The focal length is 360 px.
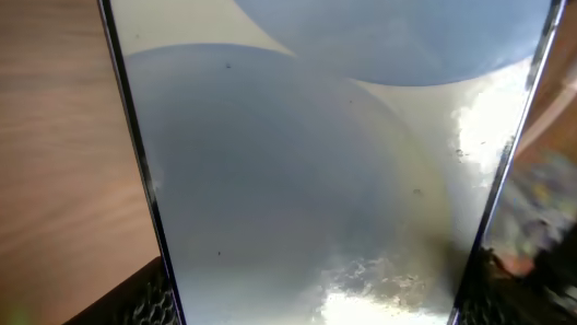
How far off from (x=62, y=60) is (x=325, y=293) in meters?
0.157

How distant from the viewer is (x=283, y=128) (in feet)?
0.229

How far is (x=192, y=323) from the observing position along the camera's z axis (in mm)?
97

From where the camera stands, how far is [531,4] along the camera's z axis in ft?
0.181

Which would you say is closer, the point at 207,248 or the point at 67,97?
the point at 207,248

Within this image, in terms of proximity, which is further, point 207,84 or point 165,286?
point 165,286

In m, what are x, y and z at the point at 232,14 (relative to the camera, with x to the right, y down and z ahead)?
(-0.010, -0.025, 0.060)

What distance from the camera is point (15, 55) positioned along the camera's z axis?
0.154 m

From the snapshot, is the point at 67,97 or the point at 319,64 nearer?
the point at 319,64

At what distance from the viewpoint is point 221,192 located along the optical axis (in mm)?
78

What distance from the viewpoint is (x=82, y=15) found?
6.08 inches

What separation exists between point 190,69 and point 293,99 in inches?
0.77

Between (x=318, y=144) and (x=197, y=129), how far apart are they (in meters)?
0.024

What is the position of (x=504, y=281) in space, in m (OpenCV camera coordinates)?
(0.045, 0.025, 0.072)

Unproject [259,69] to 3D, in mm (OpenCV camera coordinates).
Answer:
(-5, -17, 64)

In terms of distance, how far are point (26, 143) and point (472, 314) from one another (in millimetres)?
211

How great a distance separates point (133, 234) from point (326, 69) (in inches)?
10.34

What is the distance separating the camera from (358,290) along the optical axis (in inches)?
3.48

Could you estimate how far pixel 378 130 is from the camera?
0.068 m

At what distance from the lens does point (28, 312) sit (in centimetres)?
29.0

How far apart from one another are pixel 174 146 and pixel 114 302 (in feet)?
0.107

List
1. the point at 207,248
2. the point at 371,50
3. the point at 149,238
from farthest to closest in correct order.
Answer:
the point at 149,238, the point at 207,248, the point at 371,50

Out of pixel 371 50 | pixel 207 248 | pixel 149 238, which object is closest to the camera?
pixel 371 50
